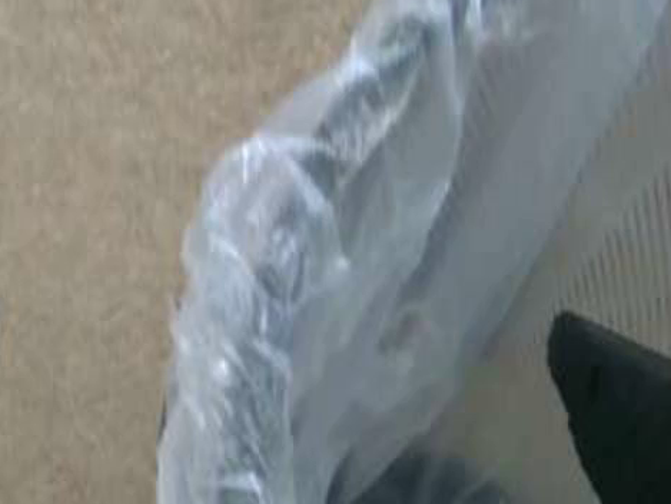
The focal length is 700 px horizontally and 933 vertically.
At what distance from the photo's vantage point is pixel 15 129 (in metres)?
0.417

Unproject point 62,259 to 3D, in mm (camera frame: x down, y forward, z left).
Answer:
(3, 394, 160)

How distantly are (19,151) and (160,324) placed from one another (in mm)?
125

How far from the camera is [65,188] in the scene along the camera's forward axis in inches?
16.11

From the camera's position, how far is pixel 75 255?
39.6cm

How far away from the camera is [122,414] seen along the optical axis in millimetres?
370

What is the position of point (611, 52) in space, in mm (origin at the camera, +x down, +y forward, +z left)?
(-39, 203, -73)

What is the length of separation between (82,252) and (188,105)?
0.102 metres

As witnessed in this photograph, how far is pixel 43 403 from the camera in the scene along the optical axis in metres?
0.367

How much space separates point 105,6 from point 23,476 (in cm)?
24.3

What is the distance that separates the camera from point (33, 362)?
37.4 cm

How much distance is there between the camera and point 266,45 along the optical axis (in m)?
0.476

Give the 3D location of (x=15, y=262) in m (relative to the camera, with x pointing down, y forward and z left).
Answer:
(0.004, 0.389, 0.188)

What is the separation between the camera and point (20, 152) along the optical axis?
1.353 feet

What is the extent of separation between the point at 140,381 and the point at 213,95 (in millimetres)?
154

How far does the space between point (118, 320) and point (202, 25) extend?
0.559 ft

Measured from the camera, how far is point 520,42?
188 mm

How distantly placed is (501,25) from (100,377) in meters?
0.276
